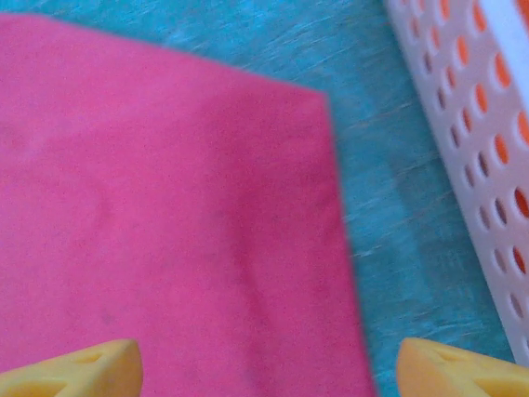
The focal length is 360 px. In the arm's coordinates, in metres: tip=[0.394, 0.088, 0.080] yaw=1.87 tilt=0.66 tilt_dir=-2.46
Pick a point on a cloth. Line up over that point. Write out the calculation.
Cloth: at (153, 200)
Spot straight below the gripper: (310, 324)
Gap right in the image ≈ -0.076 m
Gap up in the image ≈ 0.057 m
Image right, in the arm's axes = (cos(yaw), sin(yaw)) = (cos(1.87), sin(1.87)) = (-0.295, 0.956)
Image up, in the arm's axes = (-sin(yaw), cos(yaw)) = (-0.956, -0.295)
Move = gap right · image right + gap up · image up = -0.076 · (-0.295, 0.956) + 0.057 · (-0.956, -0.295) = (-0.032, -0.089) m
New position = tip + move = (0.394, 0.088) + (-0.032, -0.089) = (0.362, -0.001) m
Distance to move = √((-0.032)² + (-0.089)²) = 0.095 m
Lined up before the move (within 0.02 m)? 0.095 ≥ 0.02, so no
